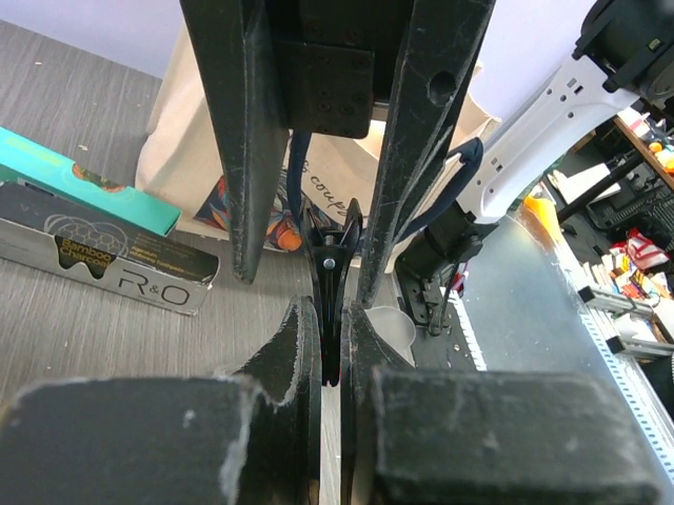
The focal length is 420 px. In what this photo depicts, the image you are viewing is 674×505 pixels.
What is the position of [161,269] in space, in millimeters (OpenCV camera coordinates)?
(-154, 13, 361)

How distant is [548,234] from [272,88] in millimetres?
951

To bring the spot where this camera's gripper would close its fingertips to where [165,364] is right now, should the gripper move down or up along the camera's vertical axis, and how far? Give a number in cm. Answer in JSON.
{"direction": "down", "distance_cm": 7.9}

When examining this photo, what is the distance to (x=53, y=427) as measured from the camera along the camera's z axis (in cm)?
3.1

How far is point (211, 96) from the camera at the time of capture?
0.13 metres

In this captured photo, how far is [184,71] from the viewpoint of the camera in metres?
0.42

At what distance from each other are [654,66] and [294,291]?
39.9 centimetres

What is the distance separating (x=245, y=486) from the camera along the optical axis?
0.04 metres

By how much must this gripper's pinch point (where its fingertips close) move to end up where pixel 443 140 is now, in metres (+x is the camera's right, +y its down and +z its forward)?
(0.042, -0.060, 0.000)

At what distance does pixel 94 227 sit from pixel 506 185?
16.45 inches

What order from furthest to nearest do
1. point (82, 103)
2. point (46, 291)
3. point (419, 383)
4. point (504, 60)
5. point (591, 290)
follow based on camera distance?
point (591, 290), point (504, 60), point (82, 103), point (46, 291), point (419, 383)

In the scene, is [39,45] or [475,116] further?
[39,45]

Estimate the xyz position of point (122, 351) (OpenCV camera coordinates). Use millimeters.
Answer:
(-185, 83, 352)

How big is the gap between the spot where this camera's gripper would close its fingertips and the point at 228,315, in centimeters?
29.8

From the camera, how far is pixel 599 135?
401.8cm

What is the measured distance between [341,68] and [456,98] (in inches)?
1.72

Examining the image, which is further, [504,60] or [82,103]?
[504,60]

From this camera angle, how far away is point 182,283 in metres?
0.37

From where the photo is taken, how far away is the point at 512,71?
0.72m

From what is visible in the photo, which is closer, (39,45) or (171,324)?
(171,324)

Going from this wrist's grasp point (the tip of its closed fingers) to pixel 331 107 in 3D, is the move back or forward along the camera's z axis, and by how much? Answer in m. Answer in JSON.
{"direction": "forward", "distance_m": 0.022}

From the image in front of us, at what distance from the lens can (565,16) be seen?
2.169ft

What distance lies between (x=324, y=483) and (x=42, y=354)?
261 millimetres

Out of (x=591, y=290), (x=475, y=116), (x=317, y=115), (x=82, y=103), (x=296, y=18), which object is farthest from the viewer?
(x=591, y=290)

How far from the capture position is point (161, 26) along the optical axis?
561 millimetres

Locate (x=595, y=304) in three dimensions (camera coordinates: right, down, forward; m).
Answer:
(0.552, 0.107, 0.877)

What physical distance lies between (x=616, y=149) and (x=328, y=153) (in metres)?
4.46
